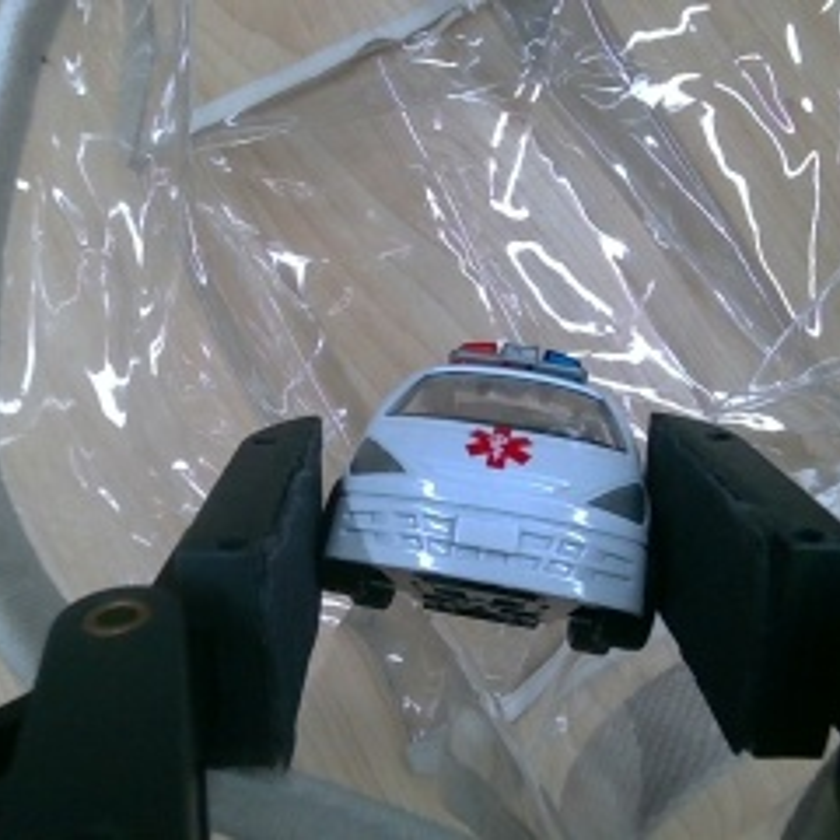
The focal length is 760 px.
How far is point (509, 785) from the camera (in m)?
0.25
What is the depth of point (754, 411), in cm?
28.1
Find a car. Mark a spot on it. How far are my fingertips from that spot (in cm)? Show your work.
Where the fingertips would meet: at (482, 464), depth ~ 11.2 cm
Car: at (488, 509), depth ~ 9.3 cm
Ahead = object depth - fingertip depth = 9.3 - 11.2 = -1.9 cm
Right of the fingertips ~ -0.1 cm
Down from the fingertips ~ 0.4 cm
Total distance = sqrt(ahead**2 + right**2 + down**2) = sqrt((-1.9)**2 + (-0.1)**2 + 0.4**2) = 1.9 cm
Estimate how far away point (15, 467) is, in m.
0.26
